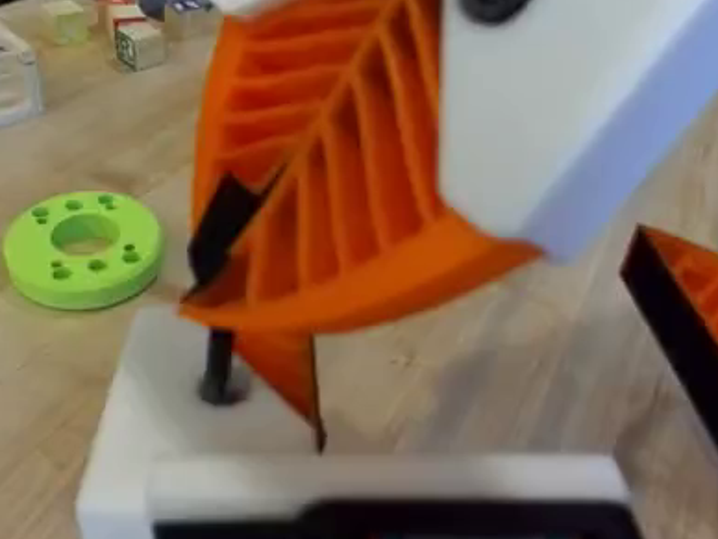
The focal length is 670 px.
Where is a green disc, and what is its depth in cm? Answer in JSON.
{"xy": [84, 241], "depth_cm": 40.9}
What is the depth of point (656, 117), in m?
0.10
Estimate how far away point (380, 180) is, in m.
0.13
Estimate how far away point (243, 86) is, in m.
0.15
